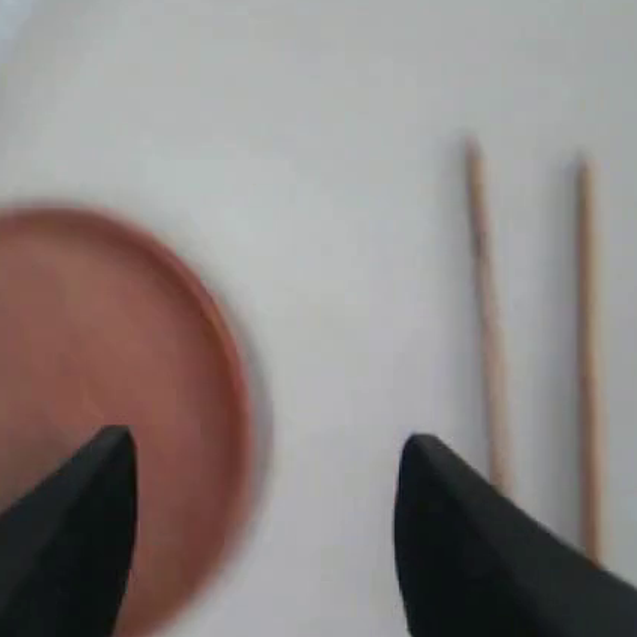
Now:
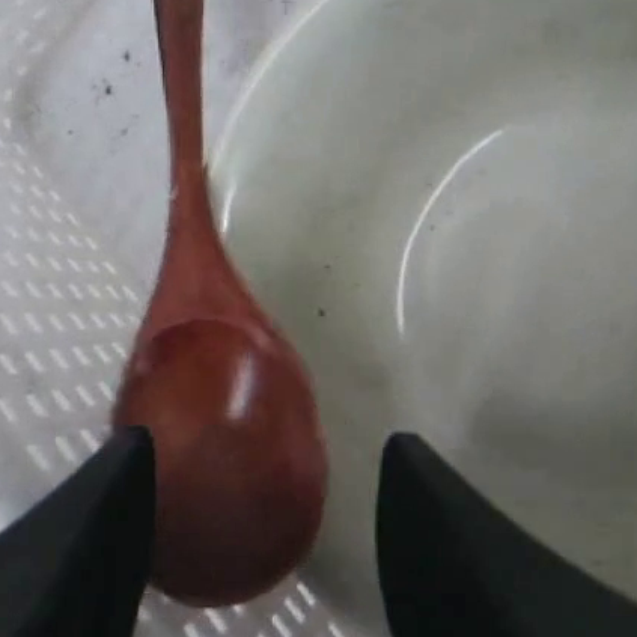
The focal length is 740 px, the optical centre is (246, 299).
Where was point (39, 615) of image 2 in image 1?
on the gripper
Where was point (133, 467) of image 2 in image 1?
on the gripper
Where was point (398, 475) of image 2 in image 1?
on the gripper
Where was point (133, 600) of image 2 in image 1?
on the gripper
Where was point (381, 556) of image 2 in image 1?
on the gripper
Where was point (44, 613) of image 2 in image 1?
on the gripper
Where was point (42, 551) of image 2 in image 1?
on the gripper
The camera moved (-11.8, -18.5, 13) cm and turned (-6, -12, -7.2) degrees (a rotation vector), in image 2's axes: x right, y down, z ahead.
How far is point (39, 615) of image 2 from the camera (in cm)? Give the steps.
Same point in image 1: it moves with the camera, so can't triangulate
Estimated depth ≈ 6.6 cm
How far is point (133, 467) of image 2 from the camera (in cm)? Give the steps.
Same point in image 1: it moves with the camera, so can't triangulate
Estimated depth ≈ 10.4 cm
